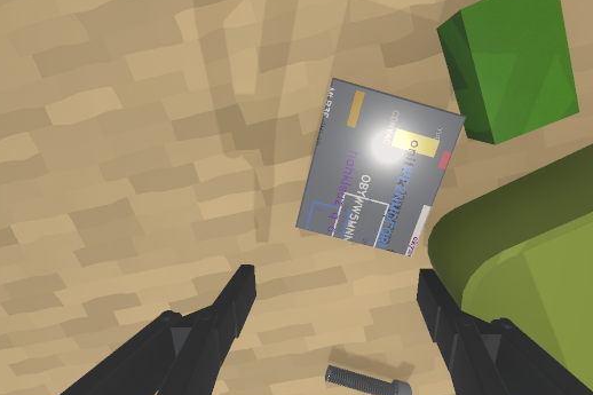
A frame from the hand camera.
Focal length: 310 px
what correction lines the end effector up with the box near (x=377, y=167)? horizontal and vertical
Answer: Right by 1.8 cm, then up by 6.3 cm.
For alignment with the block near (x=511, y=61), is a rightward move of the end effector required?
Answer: Yep.
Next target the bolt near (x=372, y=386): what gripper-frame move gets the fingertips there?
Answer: Right by 2.3 cm, then down by 8.1 cm, then forward by 0.9 cm.
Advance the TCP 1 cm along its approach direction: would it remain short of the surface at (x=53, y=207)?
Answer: Yep.
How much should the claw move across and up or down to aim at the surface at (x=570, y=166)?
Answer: Right by 11.4 cm, then up by 6.1 cm.
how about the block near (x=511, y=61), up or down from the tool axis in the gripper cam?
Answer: Up.
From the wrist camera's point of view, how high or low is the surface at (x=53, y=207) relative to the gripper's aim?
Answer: Up by 3.4 cm.
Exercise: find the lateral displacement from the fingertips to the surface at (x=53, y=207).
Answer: Left by 16.0 cm.
